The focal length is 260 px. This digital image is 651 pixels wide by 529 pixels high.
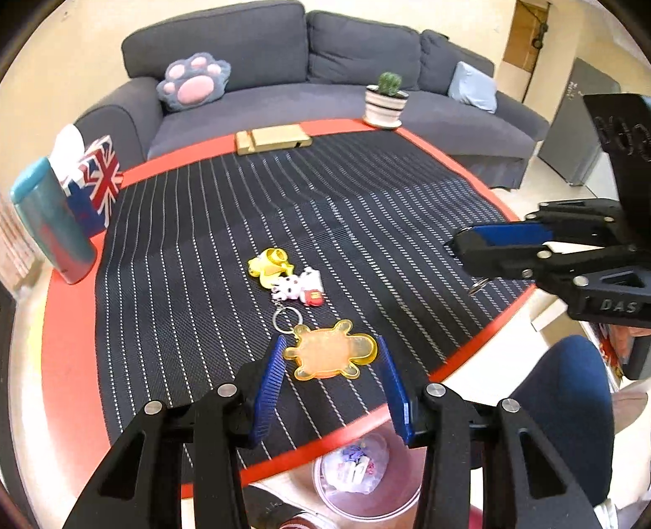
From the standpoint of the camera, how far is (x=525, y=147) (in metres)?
1.11

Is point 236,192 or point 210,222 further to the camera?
point 236,192

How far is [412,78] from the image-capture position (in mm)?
1071

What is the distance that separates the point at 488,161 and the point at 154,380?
5.108 feet

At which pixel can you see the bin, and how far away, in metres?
(362, 476), 0.432 metres

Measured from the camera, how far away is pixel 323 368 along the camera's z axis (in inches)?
4.28

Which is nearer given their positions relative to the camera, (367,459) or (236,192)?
(236,192)

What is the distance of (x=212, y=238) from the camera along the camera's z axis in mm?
256

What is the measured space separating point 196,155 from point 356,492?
770mm

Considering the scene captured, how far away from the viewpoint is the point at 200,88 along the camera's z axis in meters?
0.68

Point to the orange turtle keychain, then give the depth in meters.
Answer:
(331, 356), 0.112 meters

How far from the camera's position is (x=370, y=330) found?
212mm

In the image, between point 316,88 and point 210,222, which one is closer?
point 210,222

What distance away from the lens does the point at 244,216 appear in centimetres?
28.3

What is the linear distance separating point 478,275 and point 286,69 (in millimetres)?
1195

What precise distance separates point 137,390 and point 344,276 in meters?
0.22

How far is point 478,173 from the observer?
1.17m

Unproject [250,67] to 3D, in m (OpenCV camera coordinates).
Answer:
(-0.314, -0.822, 0.800)

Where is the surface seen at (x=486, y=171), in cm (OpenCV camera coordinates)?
(90.5, -53.8, 118.0)
